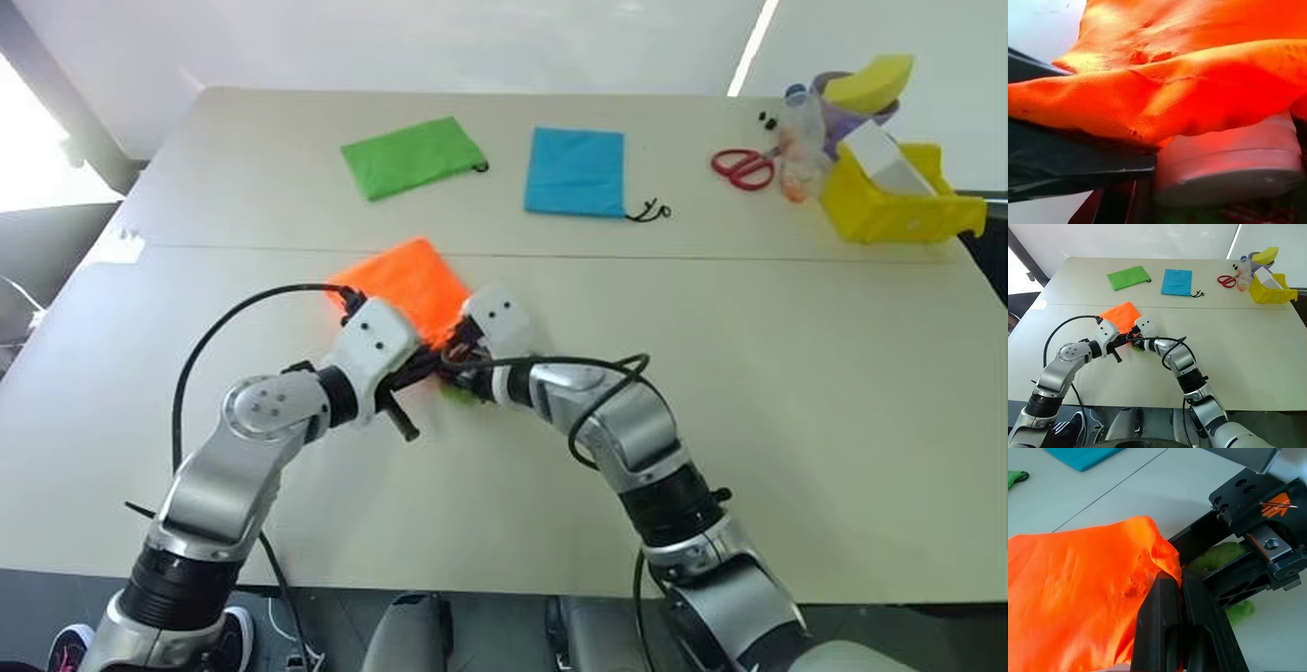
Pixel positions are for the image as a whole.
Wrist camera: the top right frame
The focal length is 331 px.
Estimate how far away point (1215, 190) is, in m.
0.076
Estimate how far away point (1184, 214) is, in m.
0.090
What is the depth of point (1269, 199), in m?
0.089
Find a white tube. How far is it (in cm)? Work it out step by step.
Location: (1228, 158)
Opposite edges: (1156, 181), (1300, 150)
Size in pixels = sqrt((1300 - 1156)**2 + (181 - 150)**2) = 147 px
Actual size ~ 3.3 cm
Distance = focal length * actual size / size in pixels = 331 * 3.3 / 147 = 7.4 cm
